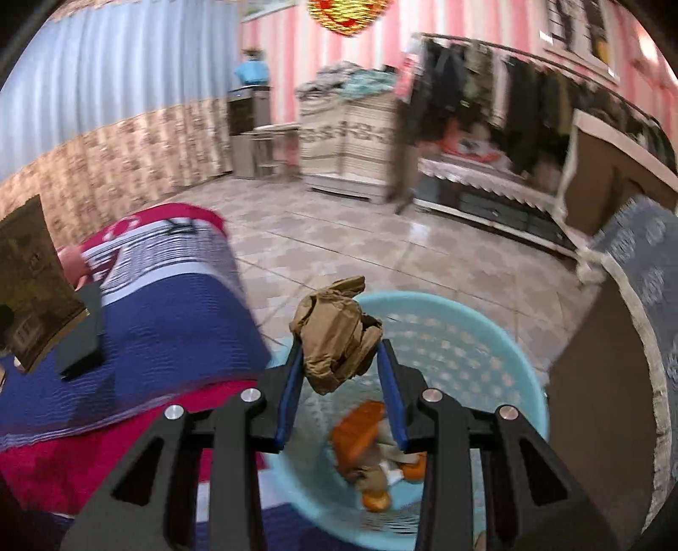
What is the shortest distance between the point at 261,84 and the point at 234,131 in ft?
2.018

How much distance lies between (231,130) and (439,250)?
2.513 m

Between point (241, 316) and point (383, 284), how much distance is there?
869 millimetres

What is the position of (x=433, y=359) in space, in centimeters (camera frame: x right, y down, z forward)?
(11.9, 10.3, 30.9)

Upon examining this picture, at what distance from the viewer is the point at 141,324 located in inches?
8.90

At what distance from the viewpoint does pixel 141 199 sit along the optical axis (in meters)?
1.944

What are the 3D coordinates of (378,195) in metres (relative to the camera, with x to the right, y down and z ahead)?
(0.284, -0.610, 1.853)

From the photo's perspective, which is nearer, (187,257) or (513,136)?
(187,257)

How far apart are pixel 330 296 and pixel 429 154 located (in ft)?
6.441

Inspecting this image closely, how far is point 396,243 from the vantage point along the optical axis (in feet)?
4.661

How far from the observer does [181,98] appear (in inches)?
70.23

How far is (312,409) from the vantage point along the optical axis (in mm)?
287

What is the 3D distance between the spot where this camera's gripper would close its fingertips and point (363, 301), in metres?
0.149

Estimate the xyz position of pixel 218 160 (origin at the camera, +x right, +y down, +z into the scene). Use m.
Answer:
(-1.378, -1.339, 2.514)

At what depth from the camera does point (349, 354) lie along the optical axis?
4.42 inches

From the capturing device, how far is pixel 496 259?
1329 millimetres

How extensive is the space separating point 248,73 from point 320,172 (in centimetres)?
148.5

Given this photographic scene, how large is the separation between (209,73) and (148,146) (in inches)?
40.19

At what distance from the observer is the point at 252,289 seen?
1.078 metres

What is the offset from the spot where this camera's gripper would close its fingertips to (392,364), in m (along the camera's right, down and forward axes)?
(0.019, -0.003, -0.033)

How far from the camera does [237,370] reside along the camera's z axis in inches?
8.20

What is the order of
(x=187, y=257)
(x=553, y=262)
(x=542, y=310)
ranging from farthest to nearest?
1. (x=553, y=262)
2. (x=542, y=310)
3. (x=187, y=257)

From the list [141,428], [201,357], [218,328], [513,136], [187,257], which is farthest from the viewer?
[513,136]

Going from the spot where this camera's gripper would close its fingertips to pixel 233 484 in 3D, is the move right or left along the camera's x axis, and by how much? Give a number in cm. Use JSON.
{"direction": "left", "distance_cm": 2.4}

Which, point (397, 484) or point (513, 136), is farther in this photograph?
point (513, 136)

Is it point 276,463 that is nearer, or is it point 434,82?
point 276,463

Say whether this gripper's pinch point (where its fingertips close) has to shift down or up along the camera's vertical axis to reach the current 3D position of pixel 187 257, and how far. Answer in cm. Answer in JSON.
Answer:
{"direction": "up", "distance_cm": 6.6}
